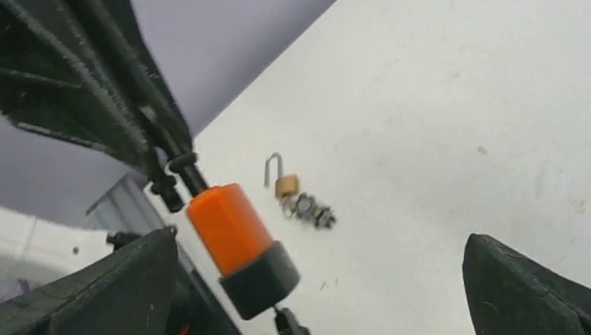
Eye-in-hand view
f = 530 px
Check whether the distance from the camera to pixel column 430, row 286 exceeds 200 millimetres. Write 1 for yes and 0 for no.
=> 1
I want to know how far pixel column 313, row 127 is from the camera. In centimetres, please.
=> 74.4 centimetres.
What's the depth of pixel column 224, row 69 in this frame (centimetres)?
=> 87.3 centimetres.
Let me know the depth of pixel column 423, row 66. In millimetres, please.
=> 707 millimetres.
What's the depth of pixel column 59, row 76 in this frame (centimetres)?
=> 19.5 centimetres.
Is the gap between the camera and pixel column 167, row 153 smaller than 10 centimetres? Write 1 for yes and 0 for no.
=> 0
